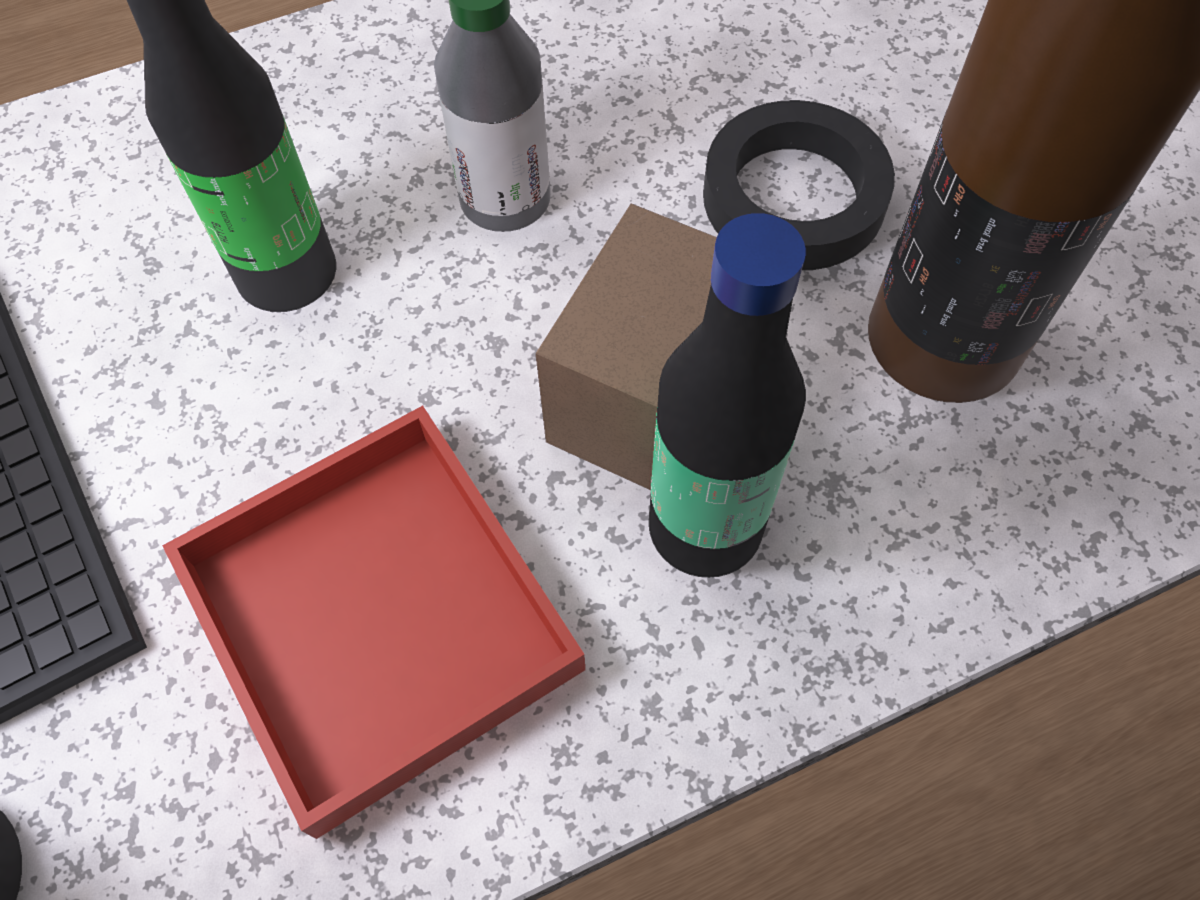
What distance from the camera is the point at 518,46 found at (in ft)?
1.811

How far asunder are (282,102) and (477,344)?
23.1cm

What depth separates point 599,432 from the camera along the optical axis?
543 mm

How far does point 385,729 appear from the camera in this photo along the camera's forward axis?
20.26 inches

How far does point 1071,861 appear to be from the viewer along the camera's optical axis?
1.347 m

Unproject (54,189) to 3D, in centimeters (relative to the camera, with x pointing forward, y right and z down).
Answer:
(67.1, -33.8, -16.1)

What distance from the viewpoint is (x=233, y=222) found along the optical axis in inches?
21.84

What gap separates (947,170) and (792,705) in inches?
10.13

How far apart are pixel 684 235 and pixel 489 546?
186 millimetres

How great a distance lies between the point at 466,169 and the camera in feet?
2.005

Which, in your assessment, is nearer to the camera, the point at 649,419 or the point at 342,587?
the point at 649,419

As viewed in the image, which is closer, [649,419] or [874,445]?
[649,419]

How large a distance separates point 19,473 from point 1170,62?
556 millimetres

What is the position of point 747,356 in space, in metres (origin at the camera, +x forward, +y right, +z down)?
(0.389, 0.053, -0.034)

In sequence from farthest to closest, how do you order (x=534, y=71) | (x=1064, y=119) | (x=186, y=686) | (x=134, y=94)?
(x=134, y=94), (x=534, y=71), (x=186, y=686), (x=1064, y=119)

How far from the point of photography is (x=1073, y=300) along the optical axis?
62.6 cm

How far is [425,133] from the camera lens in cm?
68.9
